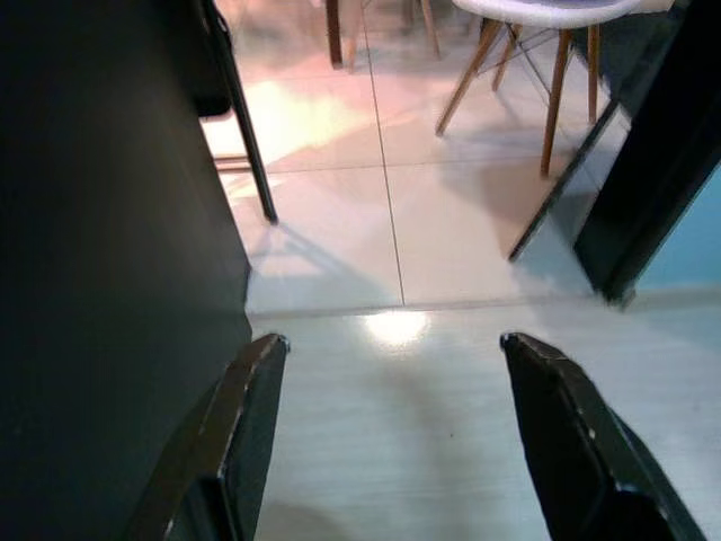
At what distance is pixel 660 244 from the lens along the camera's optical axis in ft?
2.820

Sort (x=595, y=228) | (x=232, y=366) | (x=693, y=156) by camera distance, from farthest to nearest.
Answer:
(x=595, y=228) > (x=693, y=156) > (x=232, y=366)

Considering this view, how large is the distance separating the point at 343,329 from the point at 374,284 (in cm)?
14.0

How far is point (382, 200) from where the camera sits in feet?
4.095

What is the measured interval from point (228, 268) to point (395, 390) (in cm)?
40.4

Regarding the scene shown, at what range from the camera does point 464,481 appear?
0.785 m

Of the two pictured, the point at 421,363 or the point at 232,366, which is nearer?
the point at 232,366

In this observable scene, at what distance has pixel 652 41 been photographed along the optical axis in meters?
0.724

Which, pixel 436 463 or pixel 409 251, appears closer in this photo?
pixel 436 463

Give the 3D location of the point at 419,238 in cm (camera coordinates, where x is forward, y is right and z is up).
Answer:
(115.1, 13.8, 8.2)

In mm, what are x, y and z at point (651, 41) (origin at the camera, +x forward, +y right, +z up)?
(727, 458, 368)

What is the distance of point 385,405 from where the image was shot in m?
0.866

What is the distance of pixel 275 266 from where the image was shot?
1089 mm

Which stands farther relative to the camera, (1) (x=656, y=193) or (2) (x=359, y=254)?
(2) (x=359, y=254)

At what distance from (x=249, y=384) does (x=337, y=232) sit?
1.090m

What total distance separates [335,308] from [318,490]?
0.370m

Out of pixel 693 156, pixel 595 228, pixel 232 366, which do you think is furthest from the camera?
pixel 595 228

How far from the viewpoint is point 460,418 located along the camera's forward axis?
2.780 ft

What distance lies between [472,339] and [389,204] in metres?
0.456

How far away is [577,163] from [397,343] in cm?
49.3

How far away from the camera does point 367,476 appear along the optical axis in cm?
79.8

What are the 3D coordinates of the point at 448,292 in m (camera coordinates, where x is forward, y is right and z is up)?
(1.035, 0.190, -0.048)

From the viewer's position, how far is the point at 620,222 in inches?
37.06
